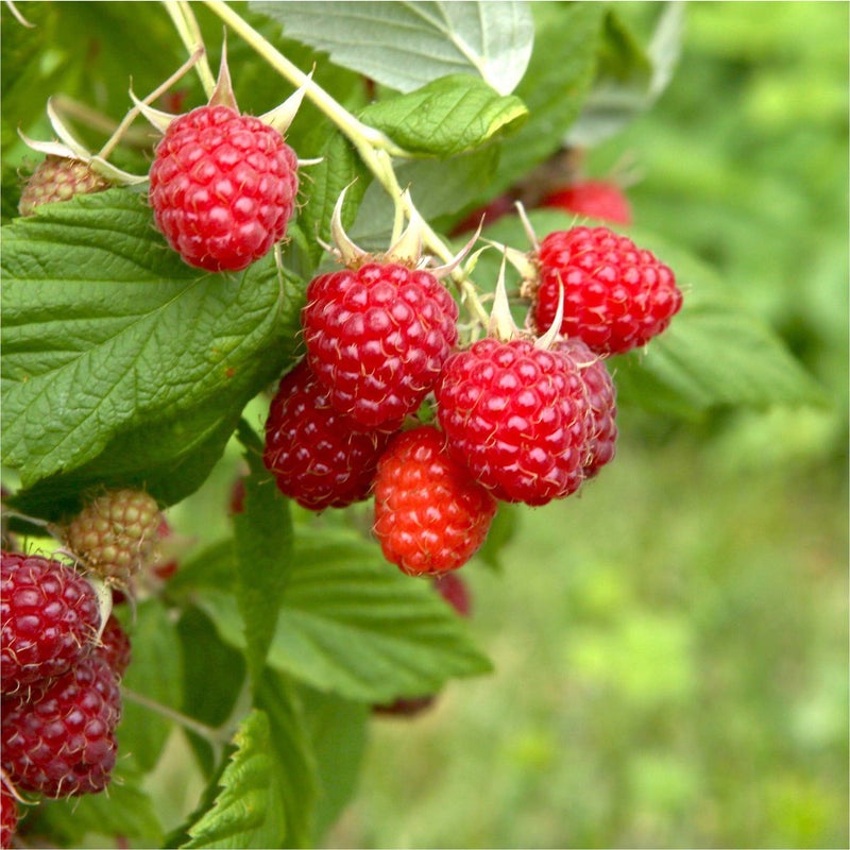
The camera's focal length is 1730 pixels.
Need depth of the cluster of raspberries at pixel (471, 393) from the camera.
About 204 millimeters
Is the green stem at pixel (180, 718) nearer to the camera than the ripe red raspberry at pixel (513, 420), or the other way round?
The ripe red raspberry
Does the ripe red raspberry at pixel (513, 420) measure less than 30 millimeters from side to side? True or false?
True
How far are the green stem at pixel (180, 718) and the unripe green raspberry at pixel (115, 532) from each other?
About 62 millimeters
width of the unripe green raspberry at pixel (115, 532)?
About 12 millimeters
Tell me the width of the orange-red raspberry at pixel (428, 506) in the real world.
About 14 millimeters
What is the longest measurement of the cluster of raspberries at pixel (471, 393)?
About 54 millimeters
